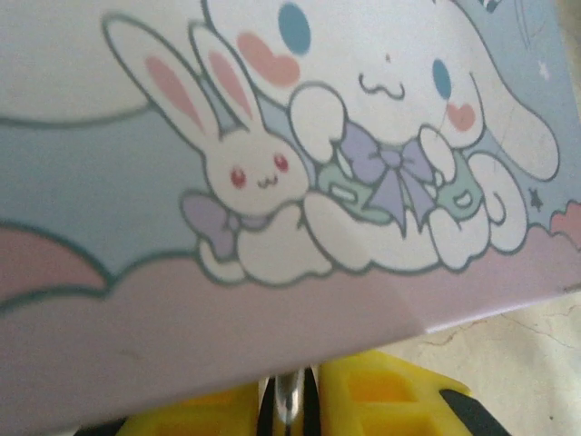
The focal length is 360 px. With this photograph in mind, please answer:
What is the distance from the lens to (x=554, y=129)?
89 mm

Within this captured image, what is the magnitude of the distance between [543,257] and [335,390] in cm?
5.3

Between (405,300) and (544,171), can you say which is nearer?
(405,300)

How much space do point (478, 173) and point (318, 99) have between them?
0.04 meters

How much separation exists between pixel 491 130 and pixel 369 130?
3.6 cm

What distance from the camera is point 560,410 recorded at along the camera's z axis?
0.21 meters

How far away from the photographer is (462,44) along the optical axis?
7.3 centimetres

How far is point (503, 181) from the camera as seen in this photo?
73 millimetres

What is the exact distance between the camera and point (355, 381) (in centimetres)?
7.0

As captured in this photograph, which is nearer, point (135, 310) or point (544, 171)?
point (135, 310)

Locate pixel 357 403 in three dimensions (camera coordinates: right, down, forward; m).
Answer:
(0.012, 0.031, 0.060)

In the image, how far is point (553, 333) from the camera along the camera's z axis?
0.22m

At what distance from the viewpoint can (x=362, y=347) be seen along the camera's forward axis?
48 millimetres

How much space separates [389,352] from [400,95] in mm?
118

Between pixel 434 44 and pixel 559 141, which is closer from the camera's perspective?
pixel 434 44

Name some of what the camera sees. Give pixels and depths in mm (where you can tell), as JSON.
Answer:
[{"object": "padlock", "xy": [290, 404], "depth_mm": 62}, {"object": "pale blue cartoon tin", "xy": [273, 137]}]

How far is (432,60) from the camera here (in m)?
0.07

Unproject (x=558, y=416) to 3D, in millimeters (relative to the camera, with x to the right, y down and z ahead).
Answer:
(160, 115, 207)
